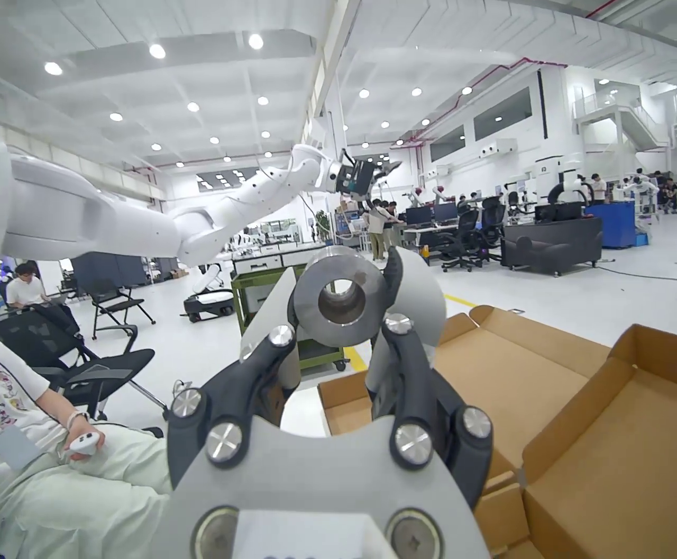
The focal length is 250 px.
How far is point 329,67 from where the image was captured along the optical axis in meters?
3.755

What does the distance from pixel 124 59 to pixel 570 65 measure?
7404 millimetres

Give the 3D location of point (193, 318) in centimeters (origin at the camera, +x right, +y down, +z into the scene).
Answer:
(-174.1, 65.5, 329.2)

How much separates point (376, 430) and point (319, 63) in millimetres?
5330

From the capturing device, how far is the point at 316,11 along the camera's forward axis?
3.210 meters

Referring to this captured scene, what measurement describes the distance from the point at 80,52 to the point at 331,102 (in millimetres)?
3879

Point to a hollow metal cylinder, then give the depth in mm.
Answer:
(312,313), 110 mm

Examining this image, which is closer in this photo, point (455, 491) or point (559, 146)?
point (455, 491)

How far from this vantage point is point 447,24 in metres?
3.245

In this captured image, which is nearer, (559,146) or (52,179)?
(52,179)

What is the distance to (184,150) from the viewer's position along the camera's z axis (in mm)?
6385

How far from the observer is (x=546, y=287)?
2.565 meters

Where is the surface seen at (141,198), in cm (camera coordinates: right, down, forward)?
(-491.7, -185.0, 660.6)

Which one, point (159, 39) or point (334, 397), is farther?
point (159, 39)

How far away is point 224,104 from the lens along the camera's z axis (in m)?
5.002

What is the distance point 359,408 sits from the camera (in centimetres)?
55.4

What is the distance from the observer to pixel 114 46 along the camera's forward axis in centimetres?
332.3

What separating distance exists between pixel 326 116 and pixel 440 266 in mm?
3570
